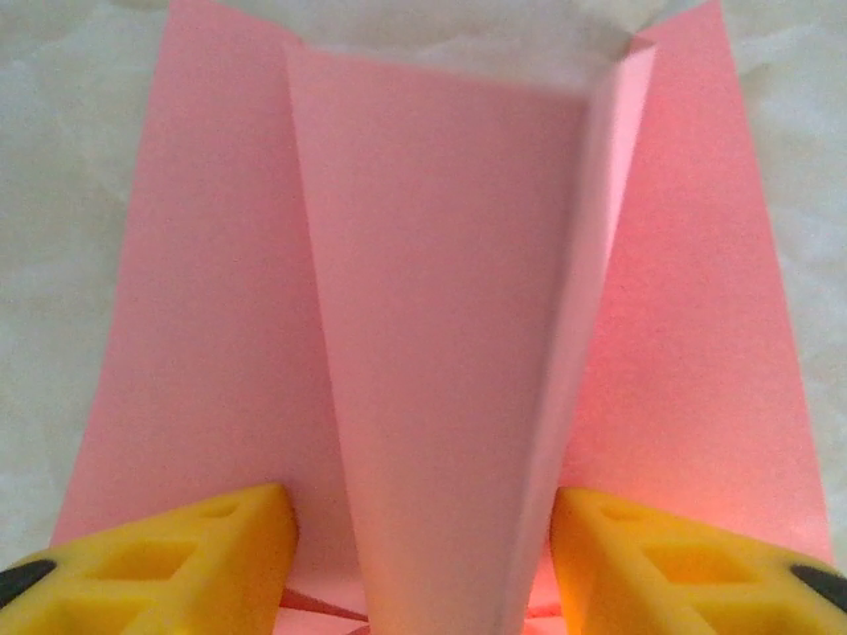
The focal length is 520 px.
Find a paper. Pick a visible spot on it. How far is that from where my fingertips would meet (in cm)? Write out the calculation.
Where the fingertips would meet: at (419, 511), depth ≈ 9.4 cm
Paper: at (433, 327), depth ≈ 8.3 cm
Forward = object depth − fingertip depth = 8.3 − 9.4 = -1.1 cm
Right of the fingertips ≈ 0.2 cm
Down from the fingertips ≈ -3.3 cm
Distance = √(forward² + right² + down²) = √((-1.1)² + 0.2² + (-3.3)²) = 3.5 cm
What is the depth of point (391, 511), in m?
0.092
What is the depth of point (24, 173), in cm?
8.3
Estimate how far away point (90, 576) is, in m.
0.062
